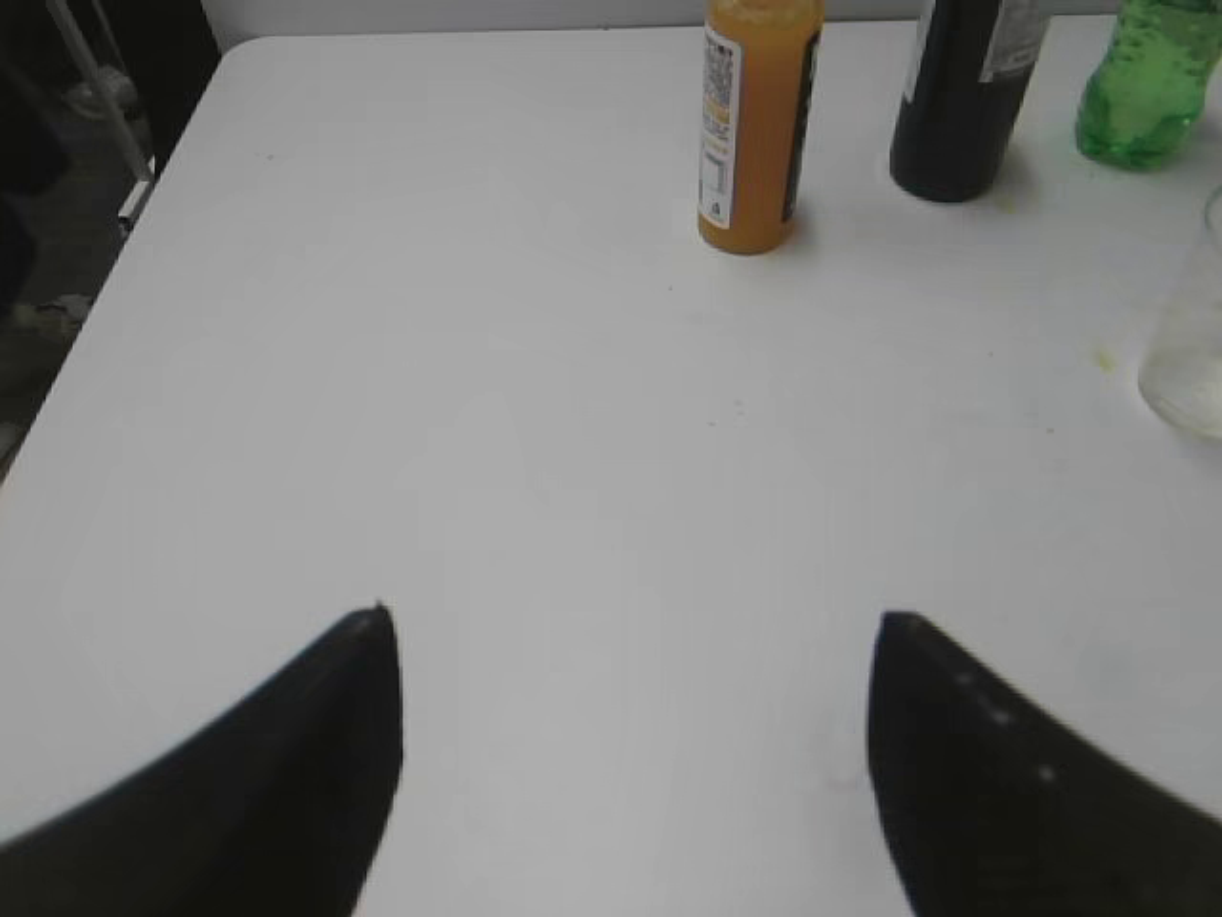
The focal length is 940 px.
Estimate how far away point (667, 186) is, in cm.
53.7
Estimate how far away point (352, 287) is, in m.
0.490
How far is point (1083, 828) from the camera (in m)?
0.073
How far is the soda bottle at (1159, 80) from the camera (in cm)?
47.4
